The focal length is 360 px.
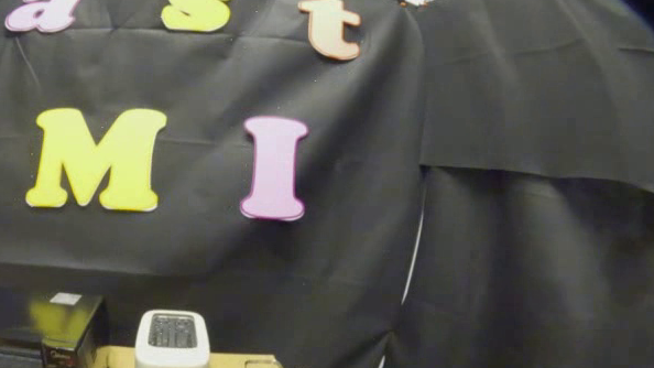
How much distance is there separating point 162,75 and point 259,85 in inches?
10.02

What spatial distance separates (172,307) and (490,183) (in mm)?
881

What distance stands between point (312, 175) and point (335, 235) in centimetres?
19.3

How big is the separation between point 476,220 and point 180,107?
2.639 feet

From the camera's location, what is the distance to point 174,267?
2.559ft

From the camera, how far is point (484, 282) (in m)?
0.77

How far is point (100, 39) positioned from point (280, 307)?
98.9 cm

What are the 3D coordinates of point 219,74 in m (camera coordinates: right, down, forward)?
(-0.257, -0.347, 0.888)

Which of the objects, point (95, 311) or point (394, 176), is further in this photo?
point (394, 176)

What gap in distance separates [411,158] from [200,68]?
651mm

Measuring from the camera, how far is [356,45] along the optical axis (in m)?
1.04

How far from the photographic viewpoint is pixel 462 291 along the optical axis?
81.8cm

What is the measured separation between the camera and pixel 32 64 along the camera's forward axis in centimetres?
68.0

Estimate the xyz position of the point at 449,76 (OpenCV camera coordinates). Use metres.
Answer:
(0.395, -0.388, 0.997)

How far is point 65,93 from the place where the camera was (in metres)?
0.73

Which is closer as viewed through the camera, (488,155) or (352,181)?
(488,155)

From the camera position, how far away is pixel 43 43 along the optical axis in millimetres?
694

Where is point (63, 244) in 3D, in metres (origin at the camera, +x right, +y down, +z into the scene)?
(-0.641, 0.137, 0.681)

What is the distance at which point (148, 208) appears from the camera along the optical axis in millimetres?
784

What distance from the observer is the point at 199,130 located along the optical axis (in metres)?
0.86

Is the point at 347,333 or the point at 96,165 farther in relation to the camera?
the point at 347,333
